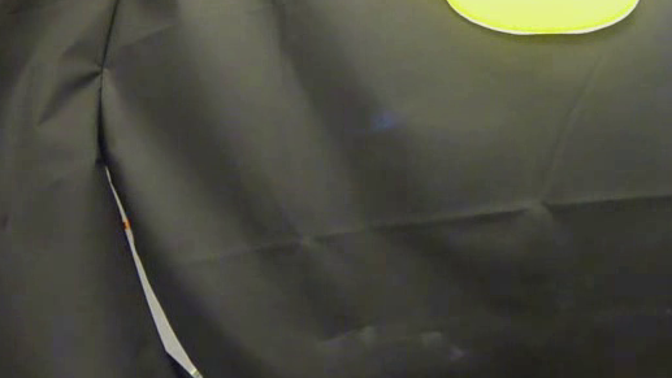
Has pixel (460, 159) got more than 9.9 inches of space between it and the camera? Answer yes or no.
Yes
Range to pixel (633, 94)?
Approximately 18 inches
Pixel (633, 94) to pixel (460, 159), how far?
Approximately 10 inches
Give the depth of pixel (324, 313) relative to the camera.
Approximately 24 inches
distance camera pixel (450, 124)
Approximately 21 inches
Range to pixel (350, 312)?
Approximately 24 inches
